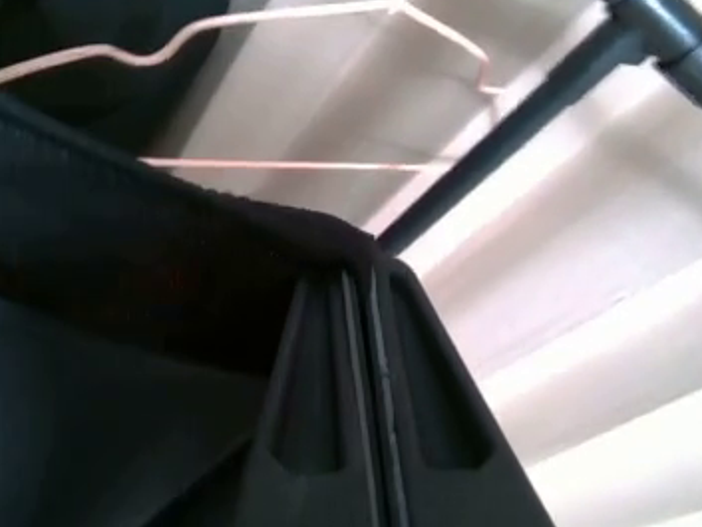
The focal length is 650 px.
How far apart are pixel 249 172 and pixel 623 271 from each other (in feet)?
1.35

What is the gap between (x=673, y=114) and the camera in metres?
0.60

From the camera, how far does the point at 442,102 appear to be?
1.973ft

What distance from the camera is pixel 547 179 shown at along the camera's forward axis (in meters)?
0.68

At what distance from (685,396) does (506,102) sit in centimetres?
39.3

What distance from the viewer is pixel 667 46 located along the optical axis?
335 mm

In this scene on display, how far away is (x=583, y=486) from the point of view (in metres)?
0.87

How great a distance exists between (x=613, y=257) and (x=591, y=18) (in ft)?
0.79

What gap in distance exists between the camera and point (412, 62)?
603 millimetres

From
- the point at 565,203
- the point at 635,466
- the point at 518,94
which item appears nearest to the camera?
the point at 518,94

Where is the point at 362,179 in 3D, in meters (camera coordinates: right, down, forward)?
(0.013, -0.085, 0.673)

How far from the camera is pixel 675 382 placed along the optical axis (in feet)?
2.35

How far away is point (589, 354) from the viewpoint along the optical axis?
2.433ft

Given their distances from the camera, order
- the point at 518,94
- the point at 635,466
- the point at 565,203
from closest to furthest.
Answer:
the point at 518,94
the point at 565,203
the point at 635,466

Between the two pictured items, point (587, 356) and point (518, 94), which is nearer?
point (518, 94)

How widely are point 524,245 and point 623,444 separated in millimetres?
291

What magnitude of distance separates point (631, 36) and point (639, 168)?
31.4 cm

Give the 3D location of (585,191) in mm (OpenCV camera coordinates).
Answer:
(233, -70, 661)

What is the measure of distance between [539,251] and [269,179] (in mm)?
306

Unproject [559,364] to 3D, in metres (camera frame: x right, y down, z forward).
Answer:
(0.243, 0.119, 0.763)

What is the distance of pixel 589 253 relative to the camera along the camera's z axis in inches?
26.43

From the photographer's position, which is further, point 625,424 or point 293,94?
point 625,424
